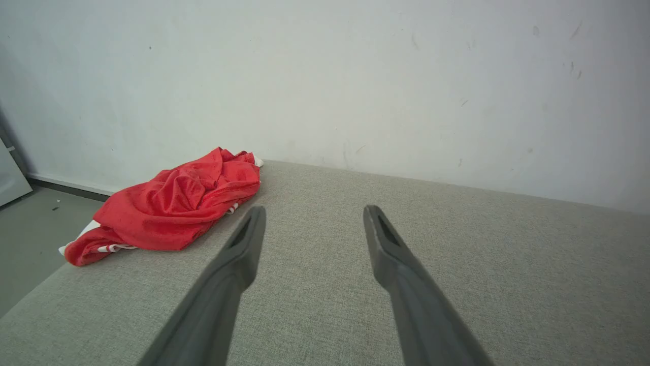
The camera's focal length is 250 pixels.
Between the point at (x=556, y=296) and the point at (x=307, y=17), the lens is nearest to the point at (x=556, y=296).
Looking through the camera, the point at (x=574, y=312) is about 0.217 m away.
Looking through the camera, the point at (x=589, y=86) is about 0.423 m away.
From where the picture was taken, the point at (x=518, y=56) is about 0.434 m away.
